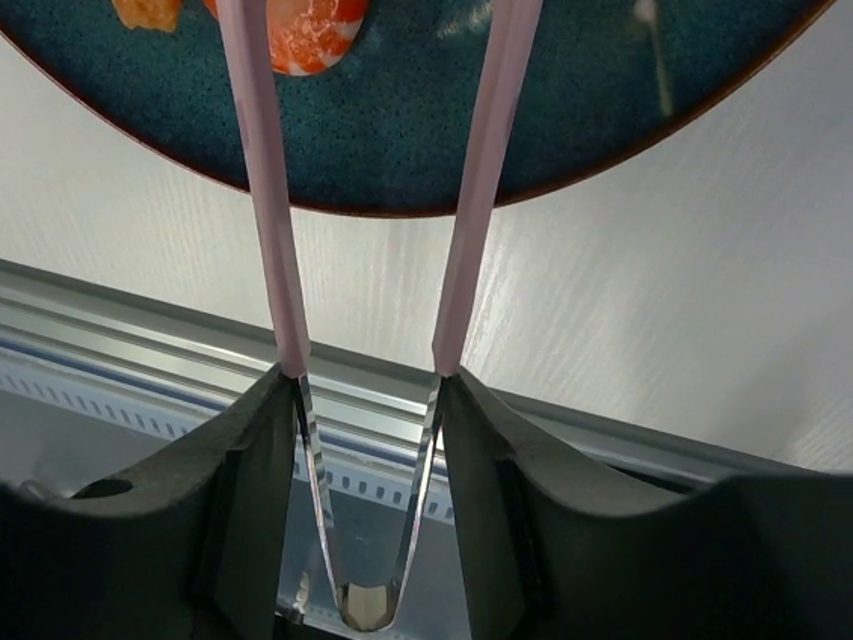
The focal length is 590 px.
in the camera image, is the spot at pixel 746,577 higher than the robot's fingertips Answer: no
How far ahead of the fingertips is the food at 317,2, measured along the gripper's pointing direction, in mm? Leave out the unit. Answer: 59
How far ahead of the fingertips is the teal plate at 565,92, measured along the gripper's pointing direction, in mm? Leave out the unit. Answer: 41
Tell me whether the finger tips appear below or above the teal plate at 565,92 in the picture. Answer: below
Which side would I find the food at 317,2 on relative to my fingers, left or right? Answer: left
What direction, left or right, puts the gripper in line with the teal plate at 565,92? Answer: right
